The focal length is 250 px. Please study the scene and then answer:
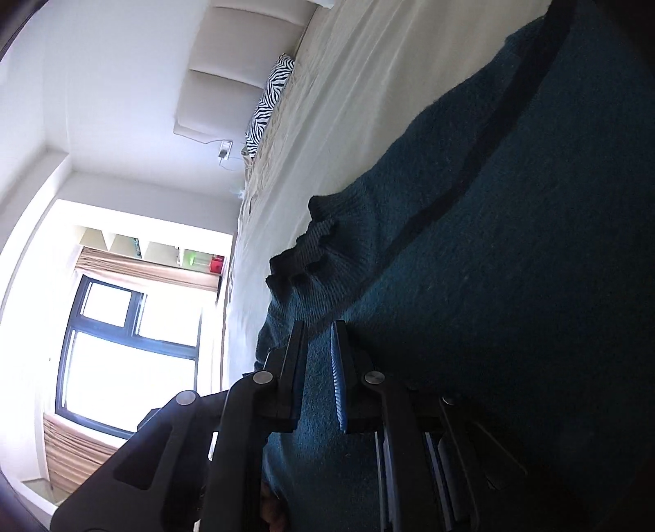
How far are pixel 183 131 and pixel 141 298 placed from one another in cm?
189.8

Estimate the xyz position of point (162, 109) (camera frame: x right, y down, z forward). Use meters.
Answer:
(-1.236, -1.179, 1.397)

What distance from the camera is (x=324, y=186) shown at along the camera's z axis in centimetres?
27.3

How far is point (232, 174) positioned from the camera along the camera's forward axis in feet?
6.736

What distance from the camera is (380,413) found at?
0.063 metres

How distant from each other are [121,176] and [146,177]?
1.005 feet

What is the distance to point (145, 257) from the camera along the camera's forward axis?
230.5 cm

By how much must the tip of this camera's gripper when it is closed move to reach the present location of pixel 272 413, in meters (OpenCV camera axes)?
(-0.016, 0.009, -0.064)

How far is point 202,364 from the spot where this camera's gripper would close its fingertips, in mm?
2597

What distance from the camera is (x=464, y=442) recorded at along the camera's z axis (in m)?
0.046

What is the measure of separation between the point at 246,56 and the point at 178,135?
2.961 ft

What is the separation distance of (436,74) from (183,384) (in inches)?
113.65

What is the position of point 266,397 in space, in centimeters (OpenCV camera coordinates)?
(-1.8, 4.3, 7.2)

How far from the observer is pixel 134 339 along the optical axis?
6.844ft

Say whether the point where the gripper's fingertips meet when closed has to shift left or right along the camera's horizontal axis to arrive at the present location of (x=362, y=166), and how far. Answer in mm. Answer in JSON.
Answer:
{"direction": "right", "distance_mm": 33}

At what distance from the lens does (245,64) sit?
45.83 inches

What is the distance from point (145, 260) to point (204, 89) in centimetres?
193.8

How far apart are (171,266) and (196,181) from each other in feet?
3.323

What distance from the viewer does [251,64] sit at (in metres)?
1.173

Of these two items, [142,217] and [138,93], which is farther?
[142,217]

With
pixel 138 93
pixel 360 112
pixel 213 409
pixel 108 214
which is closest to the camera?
pixel 213 409

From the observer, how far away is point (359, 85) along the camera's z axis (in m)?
0.235

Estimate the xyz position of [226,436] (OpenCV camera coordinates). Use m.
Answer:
(-0.024, 0.044, 0.050)

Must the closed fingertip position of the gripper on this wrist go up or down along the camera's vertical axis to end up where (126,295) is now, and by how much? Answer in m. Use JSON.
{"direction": "down", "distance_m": 0.343}

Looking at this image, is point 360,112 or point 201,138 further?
point 201,138

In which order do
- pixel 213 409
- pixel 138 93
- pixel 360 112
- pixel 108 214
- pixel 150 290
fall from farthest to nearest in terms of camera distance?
pixel 150 290 > pixel 108 214 > pixel 138 93 > pixel 360 112 > pixel 213 409

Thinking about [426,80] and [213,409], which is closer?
[213,409]
